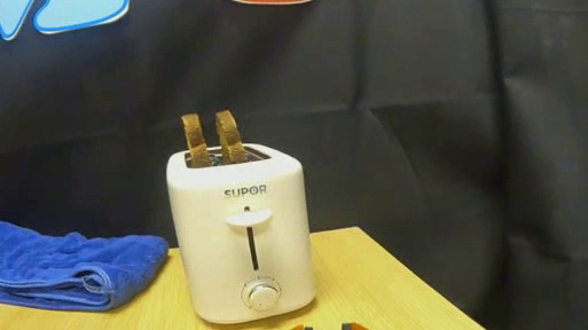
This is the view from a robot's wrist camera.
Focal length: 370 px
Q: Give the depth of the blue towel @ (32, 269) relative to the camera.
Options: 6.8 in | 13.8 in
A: 13.8 in
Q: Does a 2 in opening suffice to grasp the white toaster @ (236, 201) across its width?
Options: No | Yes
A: No
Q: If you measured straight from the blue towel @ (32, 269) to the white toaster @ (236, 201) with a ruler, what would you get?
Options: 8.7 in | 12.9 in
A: 12.9 in
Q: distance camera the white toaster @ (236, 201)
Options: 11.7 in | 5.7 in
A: 11.7 in
